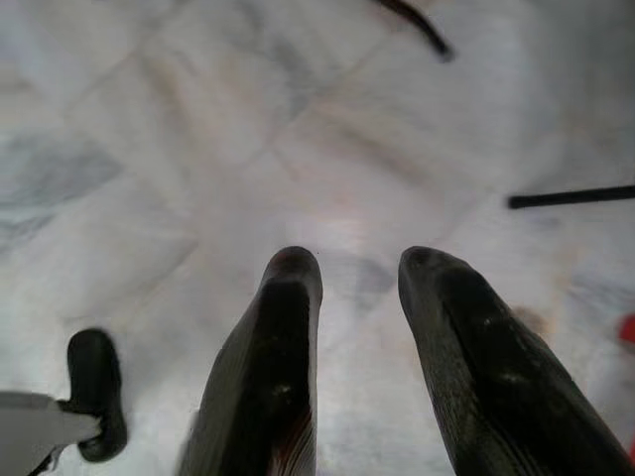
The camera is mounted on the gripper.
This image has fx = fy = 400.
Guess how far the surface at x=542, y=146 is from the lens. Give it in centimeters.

Close to 86.9 centimeters.

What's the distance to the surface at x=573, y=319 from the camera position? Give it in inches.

I'd say 29.2 inches.

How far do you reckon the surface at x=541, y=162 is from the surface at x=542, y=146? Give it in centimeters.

I'd say 3.7 centimeters.

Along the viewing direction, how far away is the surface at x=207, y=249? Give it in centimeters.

About 66.7 centimeters.

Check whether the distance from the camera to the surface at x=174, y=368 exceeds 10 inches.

Yes.

